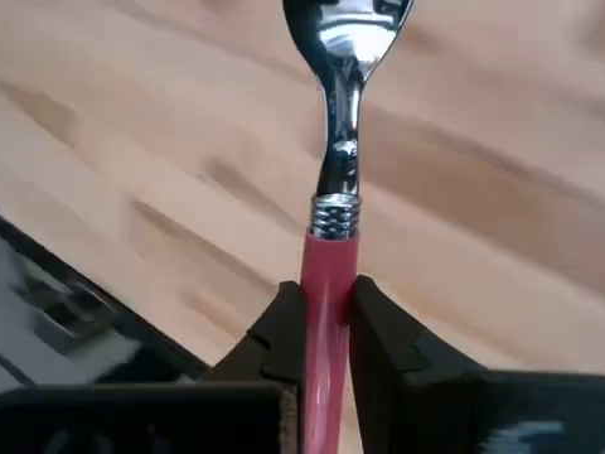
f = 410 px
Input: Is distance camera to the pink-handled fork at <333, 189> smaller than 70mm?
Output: Nope
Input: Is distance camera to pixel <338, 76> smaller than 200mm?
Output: Yep
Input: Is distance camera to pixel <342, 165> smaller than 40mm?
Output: Nope
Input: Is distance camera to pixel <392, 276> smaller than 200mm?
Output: Nope
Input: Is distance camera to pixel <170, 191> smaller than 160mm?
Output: Nope
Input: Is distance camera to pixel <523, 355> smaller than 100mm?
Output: Nope
